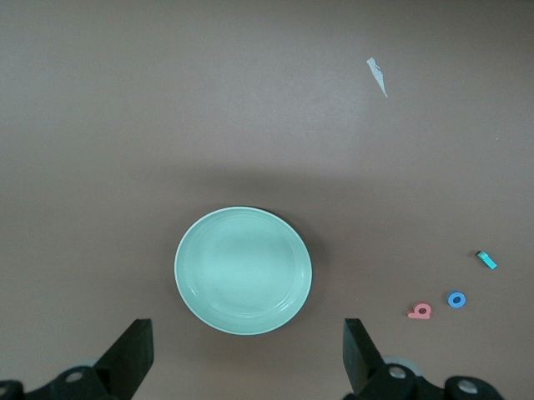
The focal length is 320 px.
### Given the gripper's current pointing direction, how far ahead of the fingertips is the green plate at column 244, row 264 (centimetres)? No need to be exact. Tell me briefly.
Roughly 32cm.

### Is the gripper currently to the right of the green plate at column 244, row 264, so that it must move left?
Yes.

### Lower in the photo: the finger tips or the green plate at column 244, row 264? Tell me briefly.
The finger tips are lower in the photo.

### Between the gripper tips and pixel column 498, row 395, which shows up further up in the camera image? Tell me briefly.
The gripper tips are further up in the camera image.

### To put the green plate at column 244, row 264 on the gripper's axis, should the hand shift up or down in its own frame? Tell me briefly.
You'd move down.

